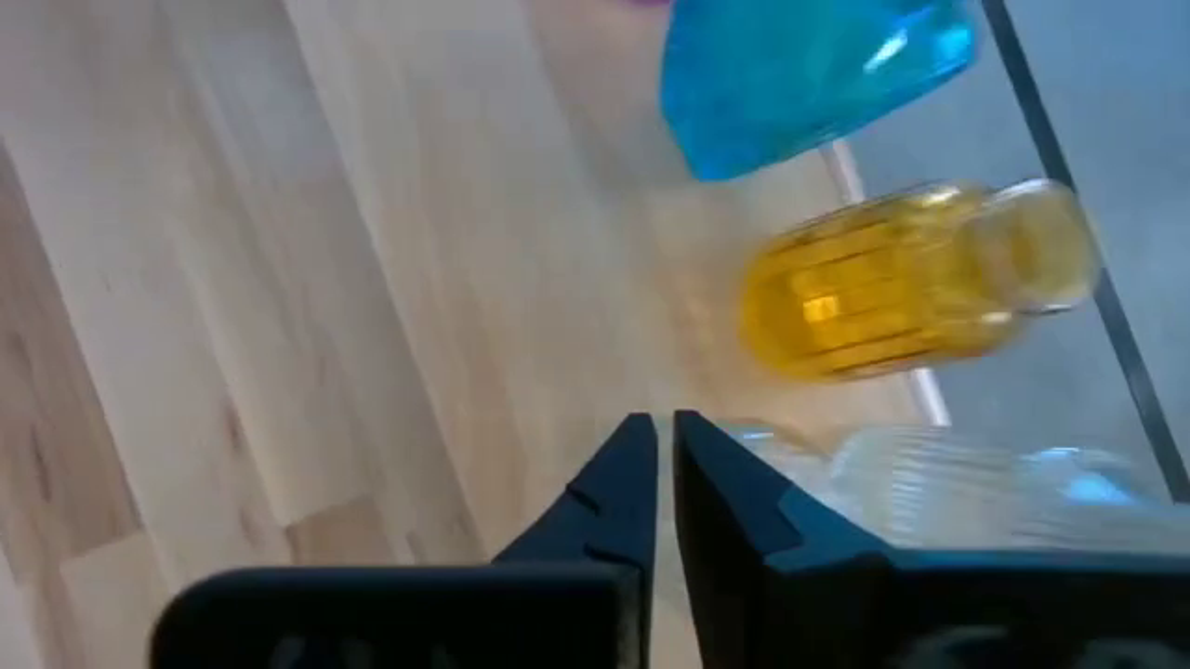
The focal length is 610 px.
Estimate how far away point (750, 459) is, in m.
0.083
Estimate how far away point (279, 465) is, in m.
0.246
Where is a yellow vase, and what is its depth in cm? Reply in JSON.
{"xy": [906, 281], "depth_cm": 17.5}
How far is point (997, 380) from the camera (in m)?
1.358
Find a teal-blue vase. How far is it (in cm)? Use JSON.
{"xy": [787, 71], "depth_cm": 16.8}
